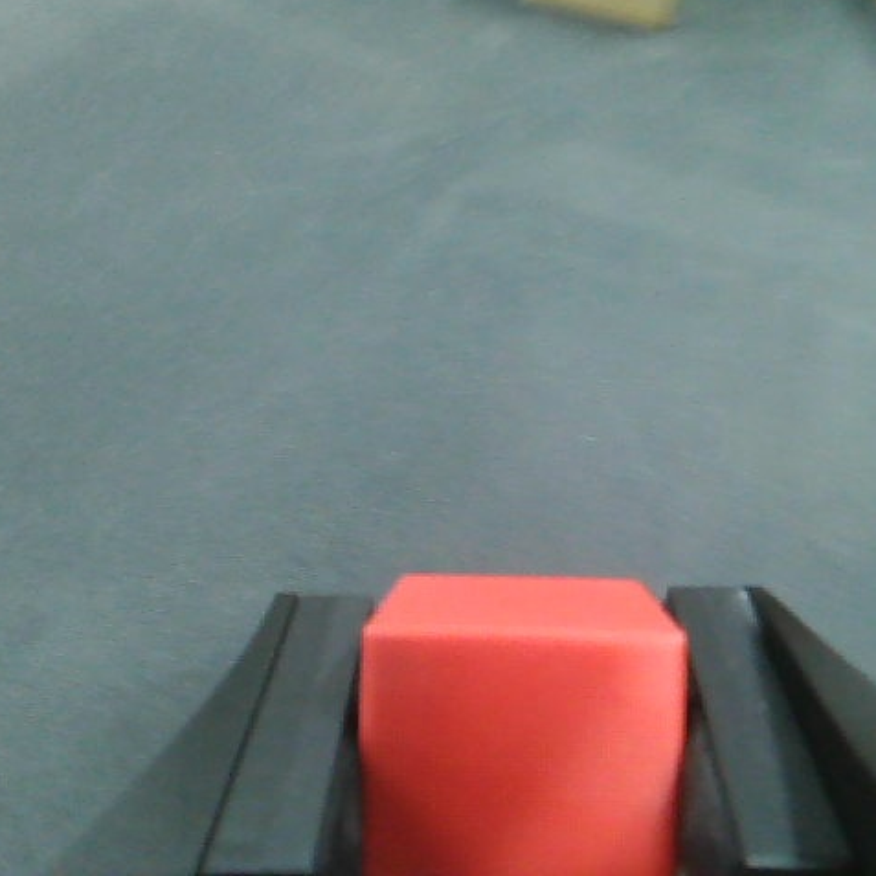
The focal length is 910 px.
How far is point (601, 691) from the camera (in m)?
0.092
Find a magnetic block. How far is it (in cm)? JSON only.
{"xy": [522, 706], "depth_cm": 9.2}
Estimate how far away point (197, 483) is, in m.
0.399
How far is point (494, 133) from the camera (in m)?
0.579
